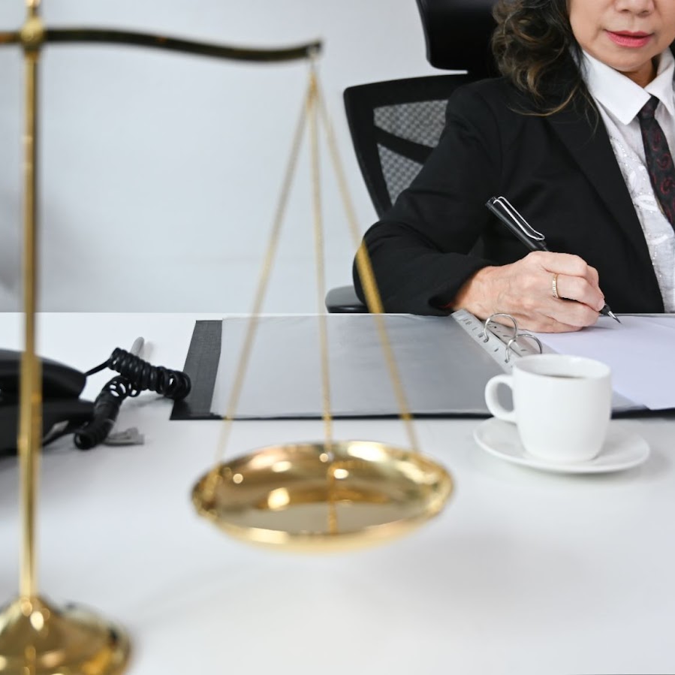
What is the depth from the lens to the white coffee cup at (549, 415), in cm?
62.1
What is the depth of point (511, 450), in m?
0.654
